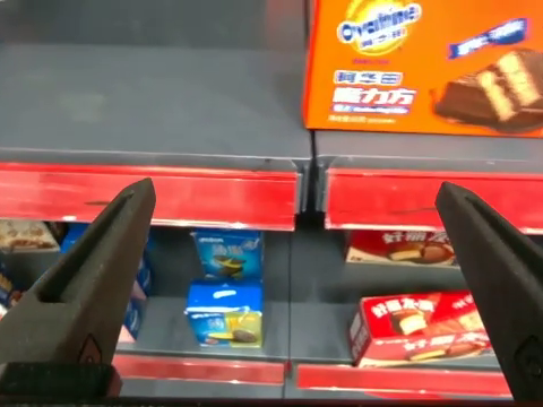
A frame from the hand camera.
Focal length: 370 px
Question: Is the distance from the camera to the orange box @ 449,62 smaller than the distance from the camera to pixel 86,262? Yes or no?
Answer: No

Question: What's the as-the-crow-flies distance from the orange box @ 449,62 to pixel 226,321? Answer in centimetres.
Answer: 40.5 cm

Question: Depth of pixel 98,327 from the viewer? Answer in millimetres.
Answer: 82 mm

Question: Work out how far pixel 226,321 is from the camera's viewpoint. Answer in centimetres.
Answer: 49.3 cm

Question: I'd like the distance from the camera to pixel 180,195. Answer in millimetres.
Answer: 242 mm

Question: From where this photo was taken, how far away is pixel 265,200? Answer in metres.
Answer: 0.242 m

